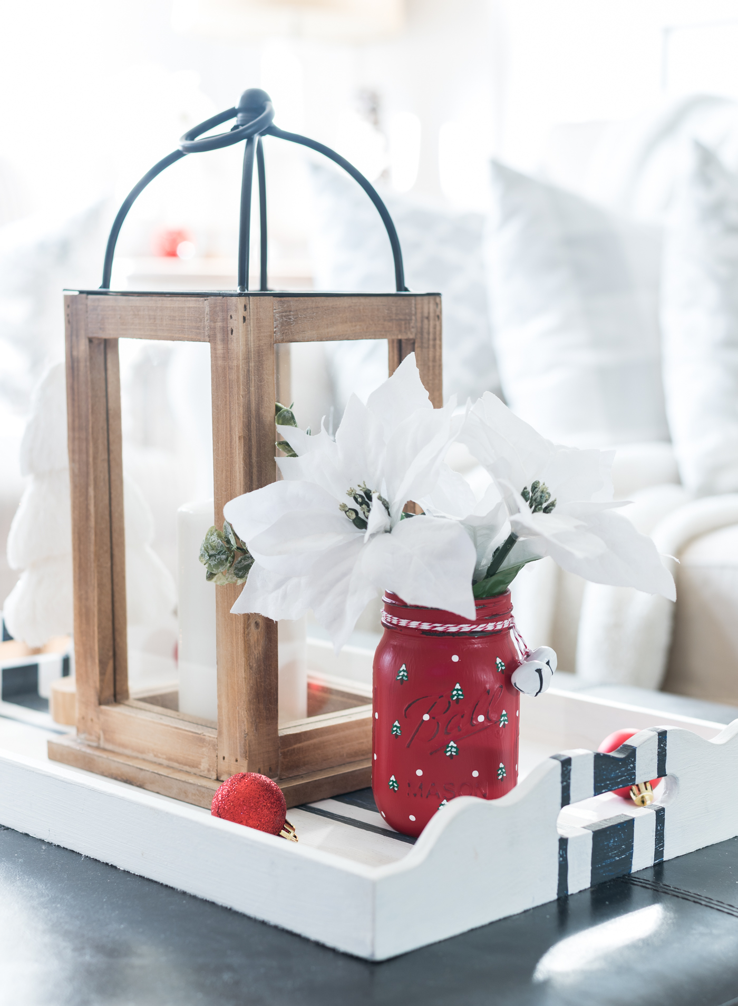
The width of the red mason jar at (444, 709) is eighty-three millimetres.
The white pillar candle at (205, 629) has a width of eighty-one millimetres.
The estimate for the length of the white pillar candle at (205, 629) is one hundred forty-seven millimetres.
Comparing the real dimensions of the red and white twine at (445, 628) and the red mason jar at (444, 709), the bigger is the red mason jar.
